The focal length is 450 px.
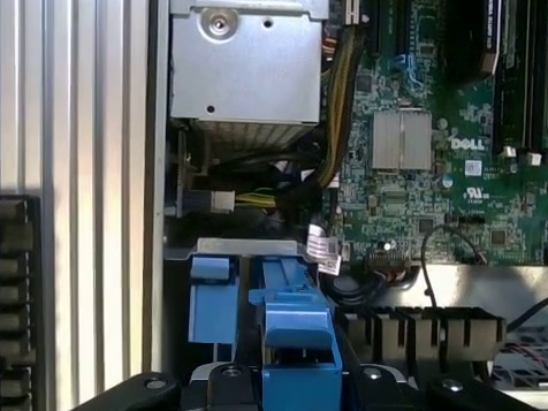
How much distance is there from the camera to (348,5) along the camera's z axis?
0.324 m

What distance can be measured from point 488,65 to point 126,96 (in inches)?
10.19

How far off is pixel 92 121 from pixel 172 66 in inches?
7.58

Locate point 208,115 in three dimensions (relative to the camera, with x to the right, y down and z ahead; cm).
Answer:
(-2.7, -3.8, 18.9)

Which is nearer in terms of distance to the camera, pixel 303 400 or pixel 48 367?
pixel 303 400

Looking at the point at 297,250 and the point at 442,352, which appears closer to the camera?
the point at 297,250

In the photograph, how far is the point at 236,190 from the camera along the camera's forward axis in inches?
10.69

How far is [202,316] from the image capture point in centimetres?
20.1

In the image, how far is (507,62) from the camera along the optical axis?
33.9 cm

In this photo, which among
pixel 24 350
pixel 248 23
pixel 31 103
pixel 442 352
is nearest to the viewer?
pixel 248 23

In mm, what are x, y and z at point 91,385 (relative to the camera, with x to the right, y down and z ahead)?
(-147, 145, 360)

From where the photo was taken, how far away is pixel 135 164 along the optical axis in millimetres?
356

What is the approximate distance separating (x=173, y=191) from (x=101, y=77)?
0.188 metres

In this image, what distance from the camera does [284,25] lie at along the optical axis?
0.622ft

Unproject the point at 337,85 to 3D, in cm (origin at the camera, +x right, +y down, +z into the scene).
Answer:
(3.6, -6.8, 25.8)

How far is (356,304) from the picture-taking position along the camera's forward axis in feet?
1.093

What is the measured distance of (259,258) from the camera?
206 millimetres

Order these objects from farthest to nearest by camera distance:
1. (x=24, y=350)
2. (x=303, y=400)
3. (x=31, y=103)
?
(x=31, y=103) → (x=24, y=350) → (x=303, y=400)

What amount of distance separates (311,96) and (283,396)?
12.2 centimetres

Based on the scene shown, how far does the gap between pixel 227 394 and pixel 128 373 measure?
0.987ft

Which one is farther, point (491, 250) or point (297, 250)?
point (491, 250)

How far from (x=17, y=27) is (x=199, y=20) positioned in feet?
0.780

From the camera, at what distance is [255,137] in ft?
0.780
